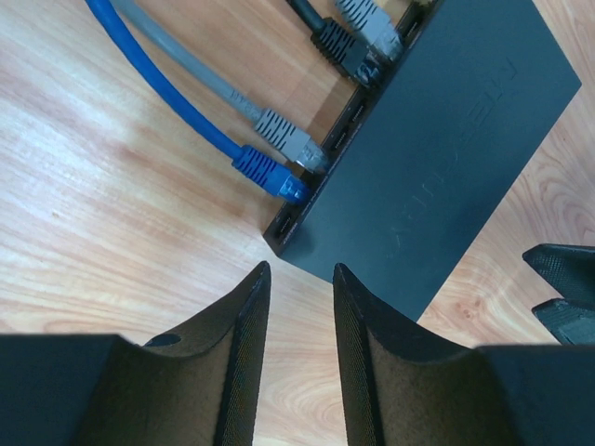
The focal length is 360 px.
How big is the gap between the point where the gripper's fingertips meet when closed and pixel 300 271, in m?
0.046

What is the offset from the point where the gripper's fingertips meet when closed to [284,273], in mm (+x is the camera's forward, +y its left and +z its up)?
(42, 9, -5)

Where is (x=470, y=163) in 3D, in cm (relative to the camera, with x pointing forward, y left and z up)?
(18.0, -8.3, 3.1)

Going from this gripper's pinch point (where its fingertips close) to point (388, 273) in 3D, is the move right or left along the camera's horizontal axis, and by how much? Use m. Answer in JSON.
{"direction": "right", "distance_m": 0.044}

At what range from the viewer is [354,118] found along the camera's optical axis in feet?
0.524

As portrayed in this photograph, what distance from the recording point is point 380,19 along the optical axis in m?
0.145

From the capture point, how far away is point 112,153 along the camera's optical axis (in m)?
0.143

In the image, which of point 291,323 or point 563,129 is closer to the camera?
point 291,323

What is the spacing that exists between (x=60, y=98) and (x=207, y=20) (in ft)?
0.202

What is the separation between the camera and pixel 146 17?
126mm

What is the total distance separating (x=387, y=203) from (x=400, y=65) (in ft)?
0.195

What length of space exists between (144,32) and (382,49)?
0.303ft

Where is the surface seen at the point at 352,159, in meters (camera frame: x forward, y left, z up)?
(0.154, -0.021, 0.028)

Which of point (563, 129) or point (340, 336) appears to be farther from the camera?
point (563, 129)

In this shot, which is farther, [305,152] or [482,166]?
[482,166]

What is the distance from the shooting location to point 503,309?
0.276 meters

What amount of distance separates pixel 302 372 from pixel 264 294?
0.115m

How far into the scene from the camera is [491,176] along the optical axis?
189 mm

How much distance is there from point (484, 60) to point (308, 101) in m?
0.082

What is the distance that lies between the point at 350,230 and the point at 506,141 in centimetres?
9.5

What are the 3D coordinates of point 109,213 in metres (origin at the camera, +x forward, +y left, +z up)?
(0.150, 0.081, 0.005)

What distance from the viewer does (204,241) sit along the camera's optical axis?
6.65 inches

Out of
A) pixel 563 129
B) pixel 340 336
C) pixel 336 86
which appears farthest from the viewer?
pixel 563 129

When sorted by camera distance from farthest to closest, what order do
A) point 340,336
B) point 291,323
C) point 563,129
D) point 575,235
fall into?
point 575,235, point 563,129, point 291,323, point 340,336

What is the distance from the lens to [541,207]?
25.1 cm

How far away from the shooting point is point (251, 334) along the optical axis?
0.319 feet

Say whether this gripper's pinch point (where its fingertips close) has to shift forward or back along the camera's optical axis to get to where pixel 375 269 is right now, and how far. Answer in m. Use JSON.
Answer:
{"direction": "forward", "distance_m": 0.032}
